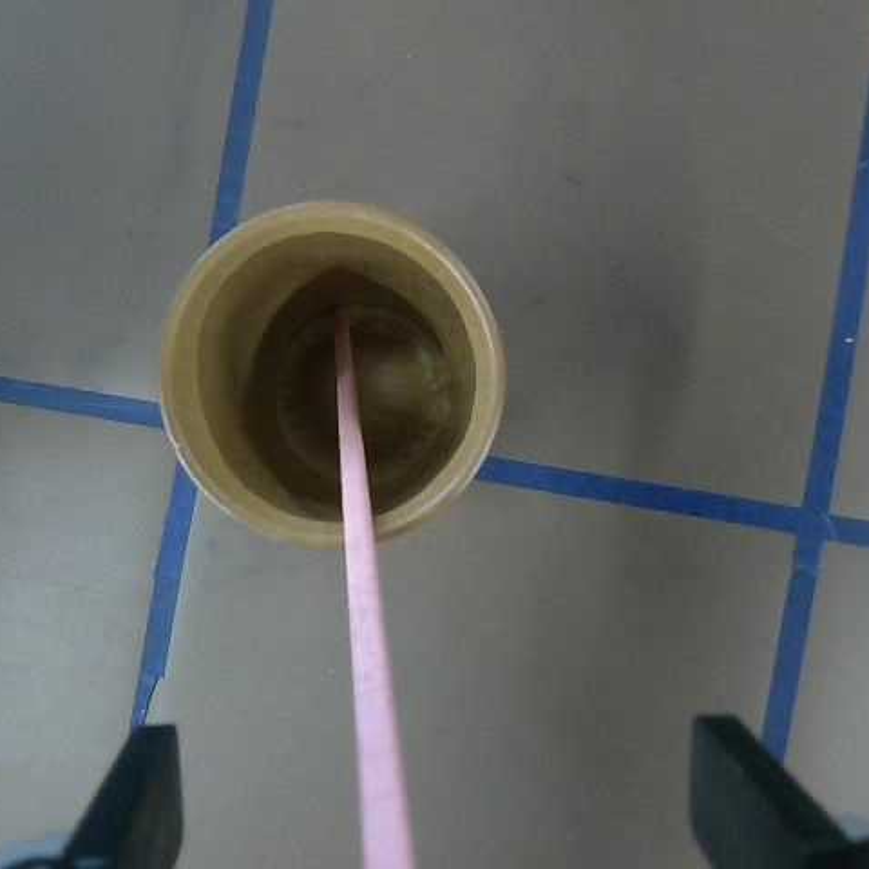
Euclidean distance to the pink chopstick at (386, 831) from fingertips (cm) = 4
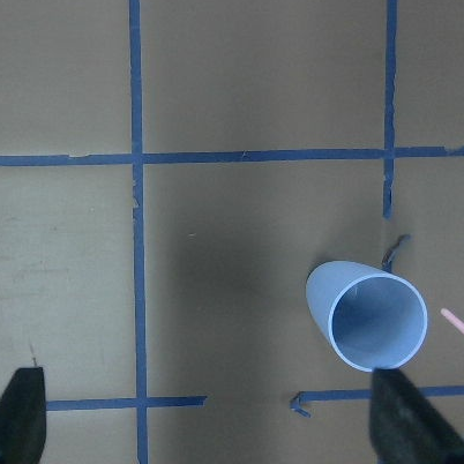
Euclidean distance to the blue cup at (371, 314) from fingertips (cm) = 38
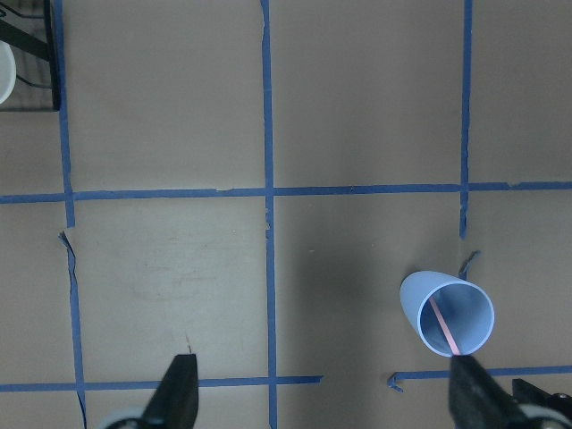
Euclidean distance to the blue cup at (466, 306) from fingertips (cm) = 36
